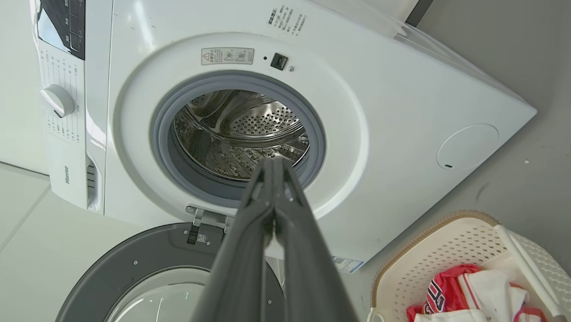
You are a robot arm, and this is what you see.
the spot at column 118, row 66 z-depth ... 40.0 cm.
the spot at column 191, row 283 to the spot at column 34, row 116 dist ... 111.2 cm.
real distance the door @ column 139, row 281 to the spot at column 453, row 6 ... 107.9 cm.
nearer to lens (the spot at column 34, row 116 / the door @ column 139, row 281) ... The door @ column 139, row 281.
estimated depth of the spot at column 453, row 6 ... 78.8 cm.
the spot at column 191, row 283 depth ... 57.0 cm.
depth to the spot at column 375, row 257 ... 81.1 cm.
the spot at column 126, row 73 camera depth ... 40.7 cm.
